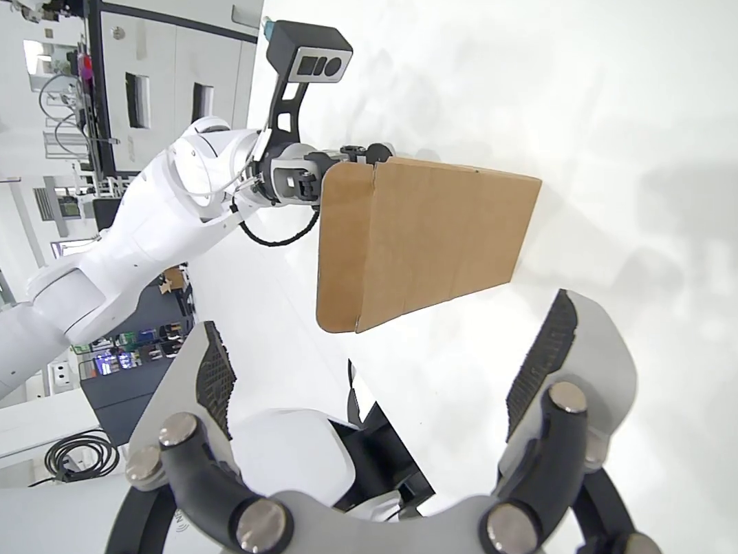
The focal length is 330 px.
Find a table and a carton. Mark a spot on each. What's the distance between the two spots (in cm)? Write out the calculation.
Table: pixel (655, 89), depth ≈ 17.3 cm
Carton: pixel (434, 235), depth ≈ 17.6 cm
Gap across the image ≈ 15.4 cm
Depth gap = 17.6 - 17.3 = 0.3 cm
Total distance = sqrt(gap across the image^2 + depth gap^2) = sqrt(15.4^2 + 0.3^2) = 15.4 cm
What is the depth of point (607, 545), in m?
0.067
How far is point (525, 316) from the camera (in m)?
0.264
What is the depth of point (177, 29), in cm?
67.1
